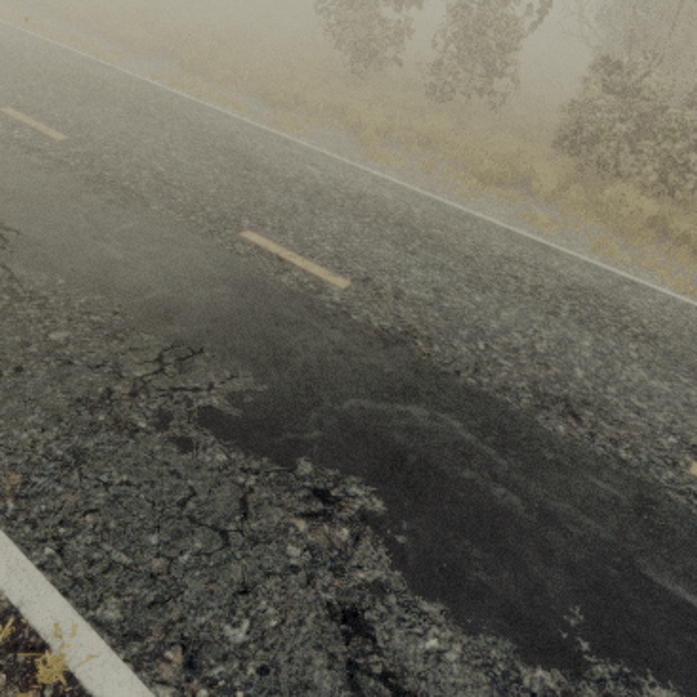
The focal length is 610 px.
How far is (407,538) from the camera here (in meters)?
3.88

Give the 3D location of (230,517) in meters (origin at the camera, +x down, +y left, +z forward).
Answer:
(0.98, 0.68, 3.88)

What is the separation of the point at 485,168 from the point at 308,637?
9118 mm

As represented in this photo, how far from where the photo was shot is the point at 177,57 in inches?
604

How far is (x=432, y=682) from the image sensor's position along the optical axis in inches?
127

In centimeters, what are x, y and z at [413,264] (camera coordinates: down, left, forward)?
(-100, -76, 690)

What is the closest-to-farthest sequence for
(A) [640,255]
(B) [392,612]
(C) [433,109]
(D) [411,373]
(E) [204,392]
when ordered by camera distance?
(B) [392,612]
(E) [204,392]
(D) [411,373]
(A) [640,255]
(C) [433,109]

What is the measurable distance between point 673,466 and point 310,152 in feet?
24.7

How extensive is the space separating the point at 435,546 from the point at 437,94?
15.1 m

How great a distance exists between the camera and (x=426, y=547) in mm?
3840

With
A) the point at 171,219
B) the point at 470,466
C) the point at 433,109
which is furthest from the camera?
the point at 433,109

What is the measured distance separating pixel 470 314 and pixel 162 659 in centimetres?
406

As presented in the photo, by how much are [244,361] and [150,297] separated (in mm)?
1223

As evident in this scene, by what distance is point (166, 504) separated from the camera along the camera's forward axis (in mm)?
3906

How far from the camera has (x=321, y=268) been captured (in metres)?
6.47

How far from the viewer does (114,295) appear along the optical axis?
5554 millimetres

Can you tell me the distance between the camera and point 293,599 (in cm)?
351

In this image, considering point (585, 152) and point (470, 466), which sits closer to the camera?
point (470, 466)

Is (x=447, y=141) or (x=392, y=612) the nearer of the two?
(x=392, y=612)

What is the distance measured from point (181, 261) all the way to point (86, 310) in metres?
1.14

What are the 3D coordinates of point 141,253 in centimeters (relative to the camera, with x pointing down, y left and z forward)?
(-99, 204, 619)

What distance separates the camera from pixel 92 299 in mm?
5470
